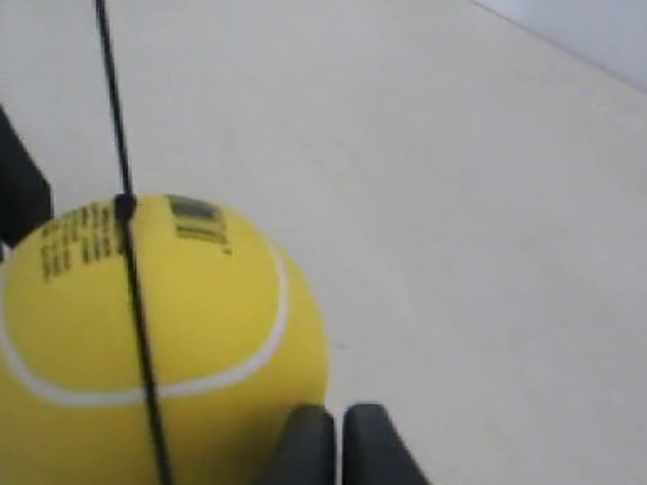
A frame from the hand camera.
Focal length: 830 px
Calculate the distance from the spot at 551,68 to the ball at pixel 135,378.
A. 106.2 centimetres
B. 58.5 centimetres
C. 193.0 centimetres
D. 350.6 centimetres
B
Report the depth value at the ball at pixel 135,378.
A. 2.3 centimetres
B. 10.8 centimetres
C. 5.0 centimetres
D. 23.5 centimetres
B
Depth to the spot at 133,5, please.
A. 76.6 centimetres
B. 36.1 centimetres
C. 17.0 centimetres
D. 8.0 centimetres
A
Find the distance between the spot at 197,37 and the camera.
A. 109.4 centimetres
B. 69.6 centimetres
C. 44.3 centimetres
B
